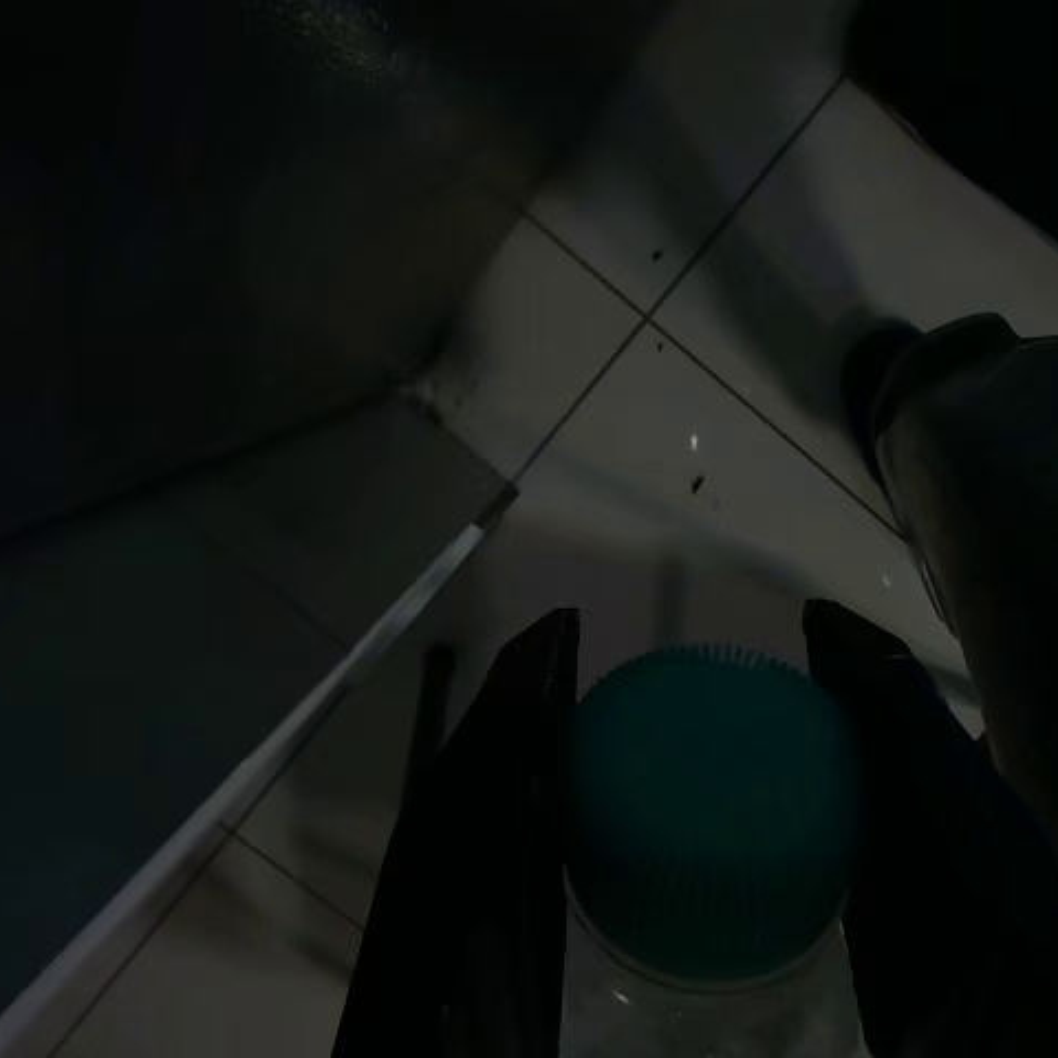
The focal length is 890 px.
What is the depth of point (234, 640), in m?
0.343
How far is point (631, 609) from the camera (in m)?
0.671
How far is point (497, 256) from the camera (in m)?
0.615
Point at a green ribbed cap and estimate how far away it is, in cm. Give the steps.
Pixel: (713, 776)
Opposite edges: (713, 649), (713, 979)
Apparent size = 979 − 649 = 330 px
True size ≈ 3.1 cm
Distance from the camera = focal length × true size / apparent size = 890 × 3.1 / 330 = 8.4 cm
